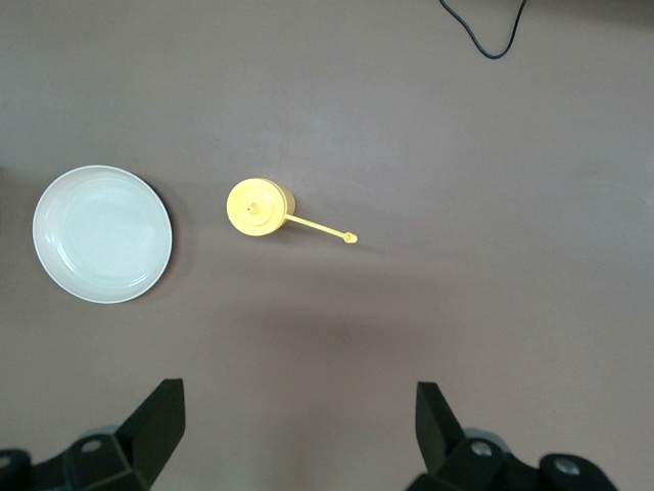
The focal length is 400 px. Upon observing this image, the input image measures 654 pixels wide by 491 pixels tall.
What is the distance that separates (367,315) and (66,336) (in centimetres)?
46.3

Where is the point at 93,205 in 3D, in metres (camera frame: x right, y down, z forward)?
(-0.345, -0.062, 0.574)

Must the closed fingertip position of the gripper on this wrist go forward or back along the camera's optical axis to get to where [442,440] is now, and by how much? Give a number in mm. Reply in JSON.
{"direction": "back", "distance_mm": 51}

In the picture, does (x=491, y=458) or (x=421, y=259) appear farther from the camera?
(x=421, y=259)

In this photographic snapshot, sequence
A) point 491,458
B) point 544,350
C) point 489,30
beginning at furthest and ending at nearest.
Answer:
point 544,350 → point 489,30 → point 491,458

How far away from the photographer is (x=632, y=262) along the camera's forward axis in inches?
23.53

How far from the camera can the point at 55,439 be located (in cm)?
62.3

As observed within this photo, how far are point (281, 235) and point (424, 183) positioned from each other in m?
0.225

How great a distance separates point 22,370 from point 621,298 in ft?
3.067

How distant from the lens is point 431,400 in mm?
130

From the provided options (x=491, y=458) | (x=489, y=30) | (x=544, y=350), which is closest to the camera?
(x=491, y=458)

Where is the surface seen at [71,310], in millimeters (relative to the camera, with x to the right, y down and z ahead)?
(-395, 97, 599)

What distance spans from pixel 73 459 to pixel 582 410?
2.408 feet

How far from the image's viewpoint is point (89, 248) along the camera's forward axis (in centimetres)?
58.2

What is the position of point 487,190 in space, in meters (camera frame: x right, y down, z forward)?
(0.234, -0.083, 0.583)

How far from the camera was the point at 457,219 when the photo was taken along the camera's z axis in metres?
0.588

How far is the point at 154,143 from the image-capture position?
0.572 m

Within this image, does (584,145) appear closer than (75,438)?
Yes

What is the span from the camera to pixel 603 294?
60.3cm

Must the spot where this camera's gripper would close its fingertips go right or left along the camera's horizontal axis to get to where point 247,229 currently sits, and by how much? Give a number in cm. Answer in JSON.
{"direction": "left", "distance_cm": 7.6}

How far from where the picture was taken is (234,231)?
58.7 centimetres

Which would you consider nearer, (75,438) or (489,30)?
(489,30)

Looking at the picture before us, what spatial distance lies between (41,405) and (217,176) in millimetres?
457

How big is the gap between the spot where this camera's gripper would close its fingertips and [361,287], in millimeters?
439

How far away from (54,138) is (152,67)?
7.00 inches

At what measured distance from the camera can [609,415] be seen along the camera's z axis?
62.6cm

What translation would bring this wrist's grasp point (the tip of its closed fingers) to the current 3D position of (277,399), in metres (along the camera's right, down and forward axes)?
(-0.071, 0.179, 0.454)
